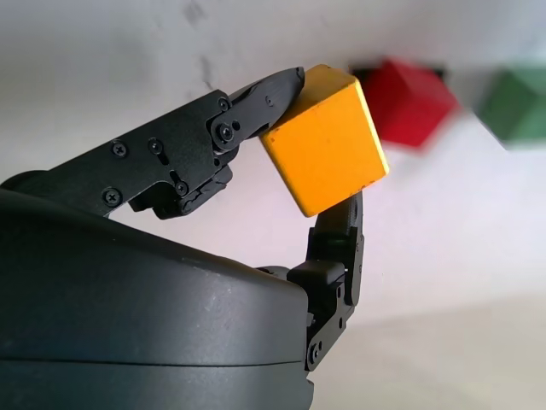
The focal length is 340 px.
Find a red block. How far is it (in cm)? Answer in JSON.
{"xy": [408, 100], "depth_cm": 21.7}
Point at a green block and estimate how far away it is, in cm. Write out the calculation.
Pixel: (513, 111)
Opposite edges: (511, 69), (511, 141)
Apparent size = 141 − 69 = 72 px
Actual size ≈ 5.7 cm
Depth = focal length × actual size / apparent size = 340 × 5.7 / 72 = 26.9 cm
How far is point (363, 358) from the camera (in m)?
0.716
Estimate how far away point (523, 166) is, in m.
0.376
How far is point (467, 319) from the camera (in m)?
0.742
